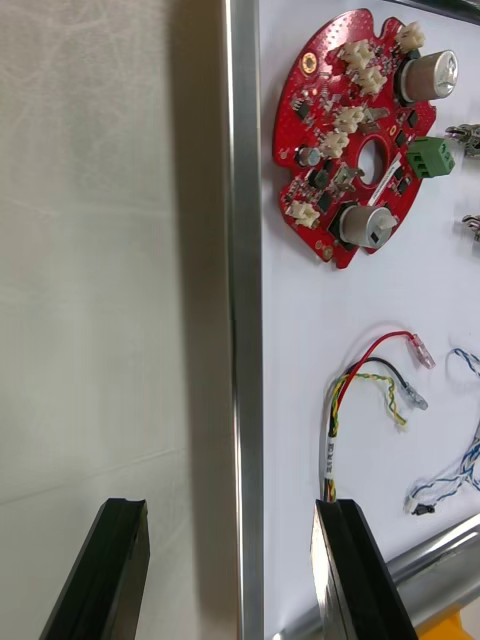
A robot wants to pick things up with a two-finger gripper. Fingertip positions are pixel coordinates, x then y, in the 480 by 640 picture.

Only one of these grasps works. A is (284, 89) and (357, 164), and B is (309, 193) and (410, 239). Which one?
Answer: B

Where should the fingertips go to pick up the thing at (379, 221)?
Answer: [[358, 272], [366, 179]]

